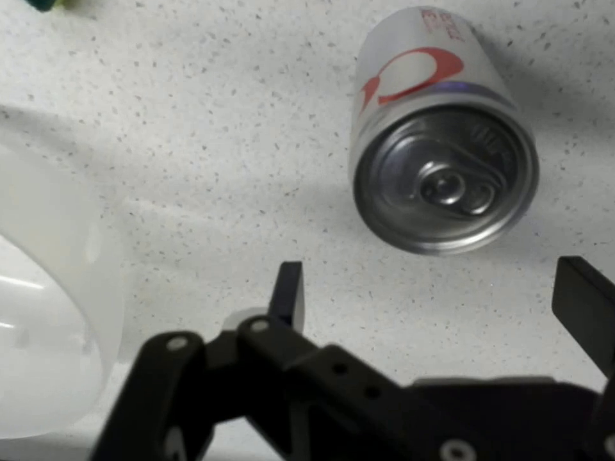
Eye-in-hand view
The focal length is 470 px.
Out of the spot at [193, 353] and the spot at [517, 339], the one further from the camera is the spot at [517, 339].
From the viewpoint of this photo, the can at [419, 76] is 13.4 cm away.
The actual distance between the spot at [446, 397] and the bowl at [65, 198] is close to 20.3 cm.
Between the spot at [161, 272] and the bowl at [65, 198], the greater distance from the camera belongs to the spot at [161, 272].
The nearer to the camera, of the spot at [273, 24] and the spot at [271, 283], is the spot at [273, 24].
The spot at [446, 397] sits 9.1 cm from the camera.
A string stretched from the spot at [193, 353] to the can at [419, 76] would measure 9.7 cm.
